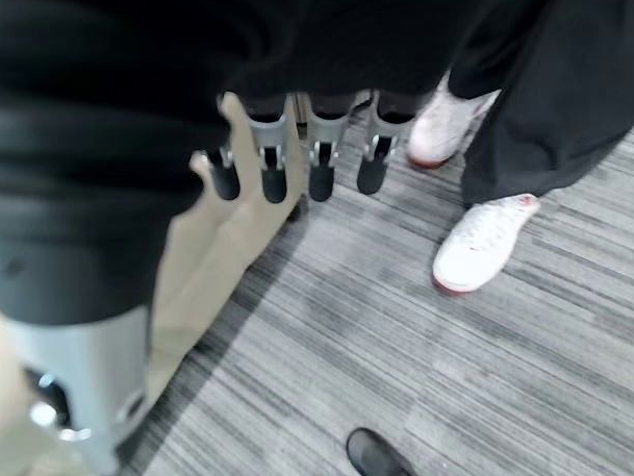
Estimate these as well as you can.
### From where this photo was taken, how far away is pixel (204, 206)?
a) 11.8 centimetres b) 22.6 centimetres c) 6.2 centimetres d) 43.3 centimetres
d)

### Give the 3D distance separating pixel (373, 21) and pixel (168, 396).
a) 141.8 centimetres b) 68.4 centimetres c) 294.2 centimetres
b)

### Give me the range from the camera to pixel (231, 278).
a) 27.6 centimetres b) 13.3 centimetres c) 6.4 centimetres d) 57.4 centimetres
d)

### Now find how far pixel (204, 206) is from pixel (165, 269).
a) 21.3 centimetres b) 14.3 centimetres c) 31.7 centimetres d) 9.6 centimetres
d)

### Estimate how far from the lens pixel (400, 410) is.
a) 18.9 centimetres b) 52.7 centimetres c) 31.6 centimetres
b)

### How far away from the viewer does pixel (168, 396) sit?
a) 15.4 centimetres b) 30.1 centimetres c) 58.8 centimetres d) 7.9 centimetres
c)

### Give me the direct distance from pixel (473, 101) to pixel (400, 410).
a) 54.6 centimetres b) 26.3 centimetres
a)

